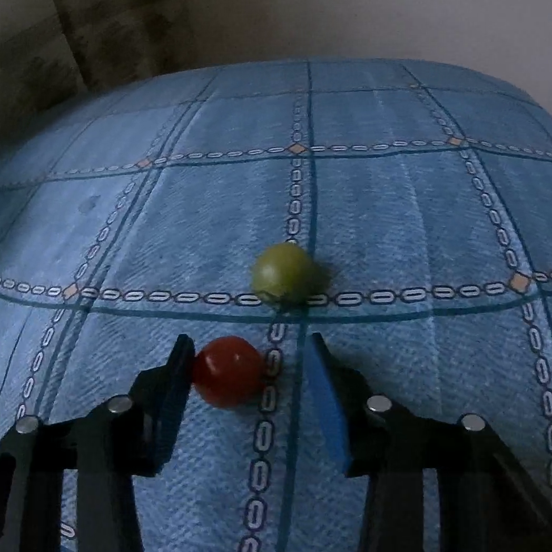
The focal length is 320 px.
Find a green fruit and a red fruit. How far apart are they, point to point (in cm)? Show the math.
Green fruit: pixel (286, 276), depth ≈ 13.8 cm
Red fruit: pixel (227, 374), depth ≈ 11.0 cm
Offset in the image plane ≈ 4.1 cm
Depth offset = 13.8 - 11.0 = 2.8 cm
Total distance = √(offset in the image plane² + depth offset²) = √(4.1² + 2.8²) = 5.0 cm
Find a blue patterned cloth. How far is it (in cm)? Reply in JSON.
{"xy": [496, 284], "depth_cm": 12.9}
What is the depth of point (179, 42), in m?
0.93
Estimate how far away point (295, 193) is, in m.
0.20
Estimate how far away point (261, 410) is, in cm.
11.9
